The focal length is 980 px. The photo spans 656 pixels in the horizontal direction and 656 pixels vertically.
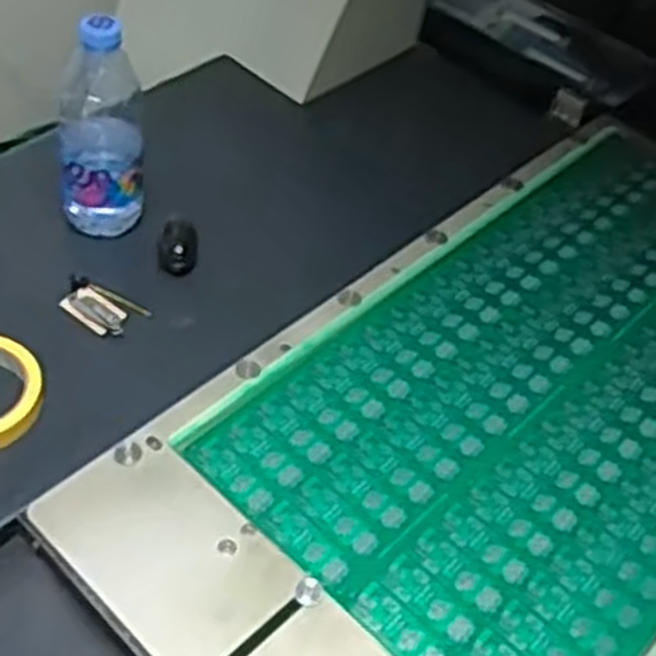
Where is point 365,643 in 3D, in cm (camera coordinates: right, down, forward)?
(2.3, 20.1, 63.4)

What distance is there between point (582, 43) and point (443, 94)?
7.09 inches

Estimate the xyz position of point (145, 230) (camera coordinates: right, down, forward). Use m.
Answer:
(-0.162, -0.087, 0.864)

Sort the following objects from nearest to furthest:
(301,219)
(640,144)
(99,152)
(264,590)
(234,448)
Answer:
(264,590) < (234,448) < (99,152) < (301,219) < (640,144)

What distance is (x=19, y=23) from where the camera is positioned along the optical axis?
1.681m

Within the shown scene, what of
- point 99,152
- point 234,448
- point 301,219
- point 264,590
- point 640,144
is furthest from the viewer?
point 640,144

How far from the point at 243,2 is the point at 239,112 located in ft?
0.592

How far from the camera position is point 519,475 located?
2.430 feet

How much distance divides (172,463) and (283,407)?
0.327 ft

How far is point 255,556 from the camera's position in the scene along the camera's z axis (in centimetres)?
66.5

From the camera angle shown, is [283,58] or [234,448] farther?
[283,58]

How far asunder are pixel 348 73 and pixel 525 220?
278 millimetres

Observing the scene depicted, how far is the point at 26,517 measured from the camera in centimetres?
67.0

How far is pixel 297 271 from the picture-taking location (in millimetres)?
888

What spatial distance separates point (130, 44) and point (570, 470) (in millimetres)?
720

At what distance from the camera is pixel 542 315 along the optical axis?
2.813 ft

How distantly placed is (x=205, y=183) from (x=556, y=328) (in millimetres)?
326

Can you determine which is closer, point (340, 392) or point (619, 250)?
point (340, 392)

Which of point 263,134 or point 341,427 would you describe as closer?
point 341,427

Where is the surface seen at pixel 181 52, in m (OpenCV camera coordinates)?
(-0.170, -0.320, 1.131)

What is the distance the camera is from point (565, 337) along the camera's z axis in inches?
33.25

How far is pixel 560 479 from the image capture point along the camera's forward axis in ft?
2.441

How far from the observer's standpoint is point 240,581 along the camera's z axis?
65.2cm
